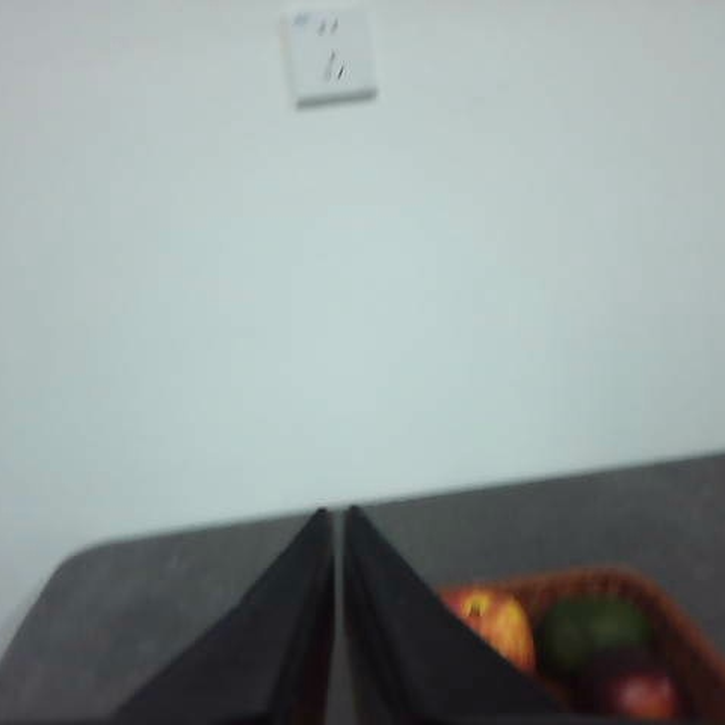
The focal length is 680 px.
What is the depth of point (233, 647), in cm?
7.9
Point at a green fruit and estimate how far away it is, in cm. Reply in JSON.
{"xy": [580, 627], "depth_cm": 46.8}
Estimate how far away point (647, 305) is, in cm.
79.3
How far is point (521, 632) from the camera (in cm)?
46.0
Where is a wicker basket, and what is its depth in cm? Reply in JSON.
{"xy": [718, 694], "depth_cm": 40.8}
